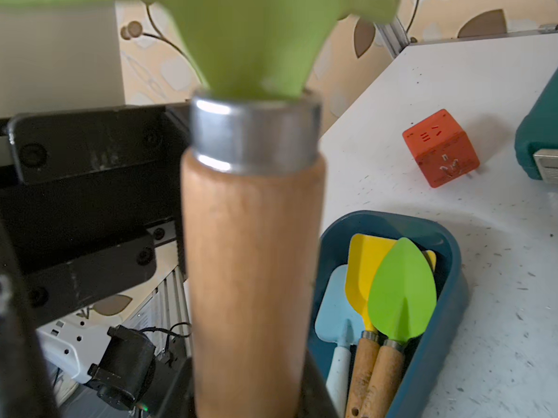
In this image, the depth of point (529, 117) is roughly 34.8 cm.
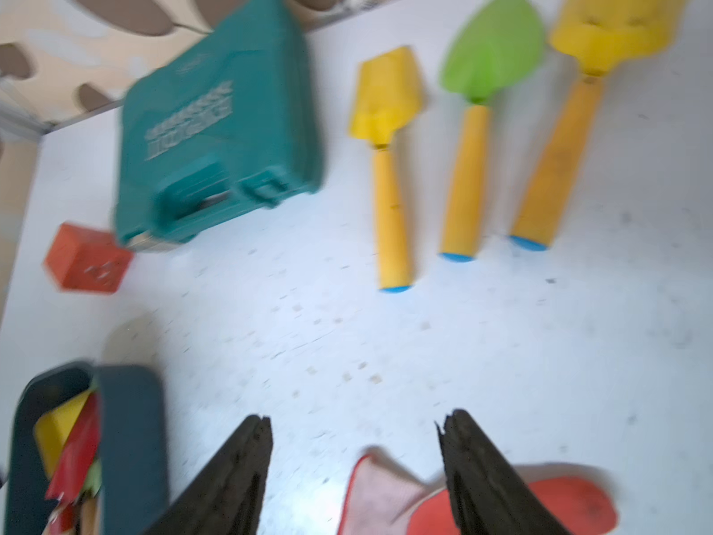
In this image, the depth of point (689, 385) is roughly 17.1 cm.
